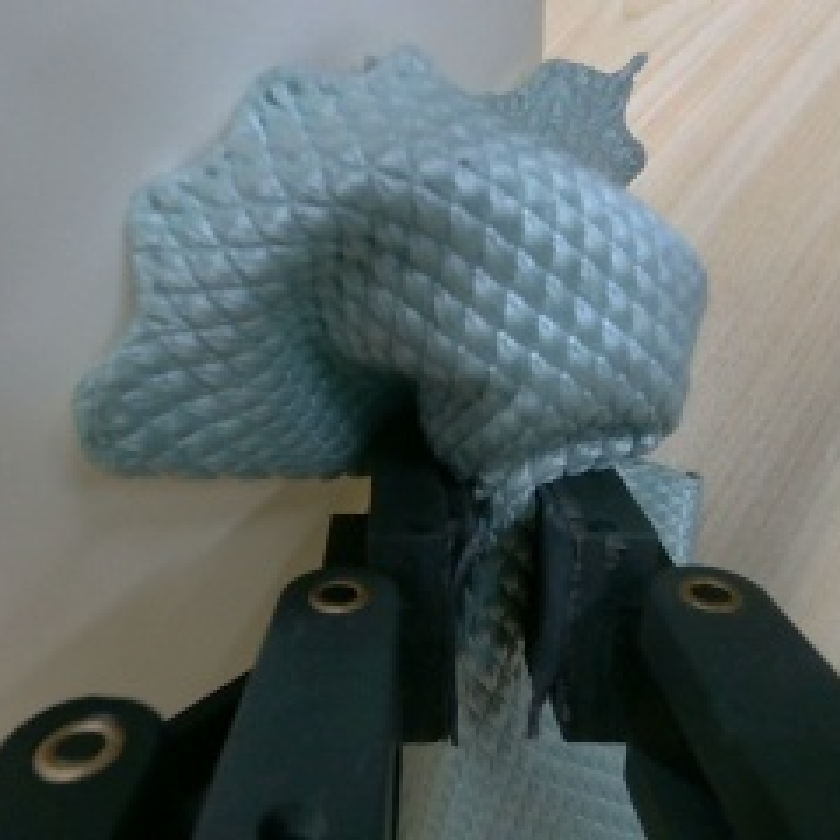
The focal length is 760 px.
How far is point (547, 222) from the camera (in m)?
0.080
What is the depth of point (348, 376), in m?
0.095
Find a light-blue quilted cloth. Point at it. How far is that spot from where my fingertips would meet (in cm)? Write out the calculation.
Where the fingertips would meet: at (481, 470), depth ~ 11.4 cm
Light-blue quilted cloth: at (404, 253), depth ~ 8.1 cm
Ahead = object depth - fingertip depth = 8.1 - 11.4 = -3.3 cm
Right of the fingertips ~ -1.1 cm
Down from the fingertips ~ -2.5 cm
Total distance = sqrt(ahead**2 + right**2 + down**2) = sqrt((-3.3)**2 + (-1.1)**2 + (-2.5)**2) = 4.3 cm
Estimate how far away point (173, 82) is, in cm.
7.8
